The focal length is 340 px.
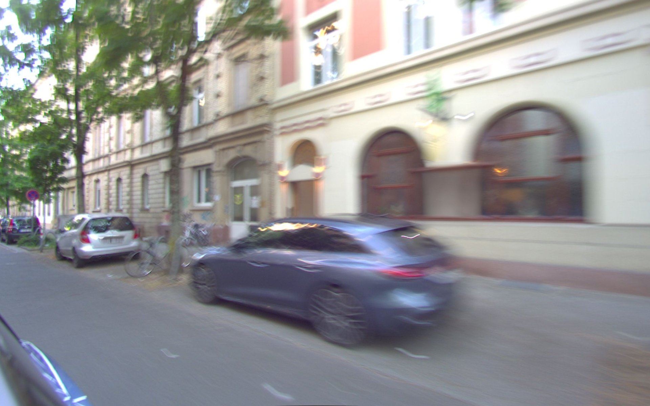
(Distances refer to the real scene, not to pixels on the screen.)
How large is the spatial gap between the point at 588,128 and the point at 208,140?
11845mm

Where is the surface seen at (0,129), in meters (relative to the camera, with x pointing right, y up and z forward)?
(-22.79, 5.03, 24.07)

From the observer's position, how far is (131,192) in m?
19.3

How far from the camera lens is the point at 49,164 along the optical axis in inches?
651

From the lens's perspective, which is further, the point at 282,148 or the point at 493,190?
the point at 282,148

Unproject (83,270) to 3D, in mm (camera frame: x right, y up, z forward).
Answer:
(-6902, -1950, 9866)

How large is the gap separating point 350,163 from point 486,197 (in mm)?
3580

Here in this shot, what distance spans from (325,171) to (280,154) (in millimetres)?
2074

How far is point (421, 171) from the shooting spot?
27.1ft

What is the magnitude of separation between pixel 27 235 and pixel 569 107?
24.4 meters

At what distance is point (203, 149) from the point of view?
14254 millimetres

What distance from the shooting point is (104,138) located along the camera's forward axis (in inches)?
875

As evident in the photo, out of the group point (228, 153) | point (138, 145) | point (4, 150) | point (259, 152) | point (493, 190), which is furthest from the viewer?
point (4, 150)

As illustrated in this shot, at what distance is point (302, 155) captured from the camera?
36.5 feet

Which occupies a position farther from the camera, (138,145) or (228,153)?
(138,145)

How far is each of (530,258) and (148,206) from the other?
18351mm

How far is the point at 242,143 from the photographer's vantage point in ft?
40.5

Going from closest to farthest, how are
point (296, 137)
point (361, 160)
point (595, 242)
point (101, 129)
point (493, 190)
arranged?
point (595, 242) → point (493, 190) → point (361, 160) → point (296, 137) → point (101, 129)

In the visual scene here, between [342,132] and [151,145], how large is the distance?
41.5ft

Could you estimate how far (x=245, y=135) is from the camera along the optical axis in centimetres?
1199

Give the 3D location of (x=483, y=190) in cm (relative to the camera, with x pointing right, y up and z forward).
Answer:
(357, 24, 735)

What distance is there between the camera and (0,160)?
25.0m

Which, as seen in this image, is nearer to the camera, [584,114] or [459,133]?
[584,114]
